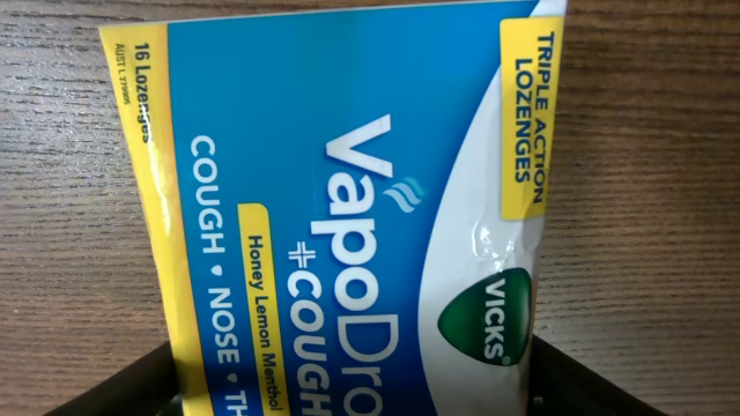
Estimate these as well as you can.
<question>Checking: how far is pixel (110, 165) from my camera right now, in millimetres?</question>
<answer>99mm</answer>
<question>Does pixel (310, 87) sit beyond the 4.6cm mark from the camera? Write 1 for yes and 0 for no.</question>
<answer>1</answer>
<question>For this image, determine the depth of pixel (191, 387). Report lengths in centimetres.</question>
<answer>7cm</answer>
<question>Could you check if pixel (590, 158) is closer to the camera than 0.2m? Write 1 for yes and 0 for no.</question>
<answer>1</answer>
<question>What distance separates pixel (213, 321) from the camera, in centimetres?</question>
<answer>7cm</answer>
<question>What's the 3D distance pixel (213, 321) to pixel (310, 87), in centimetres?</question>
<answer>5cm</answer>
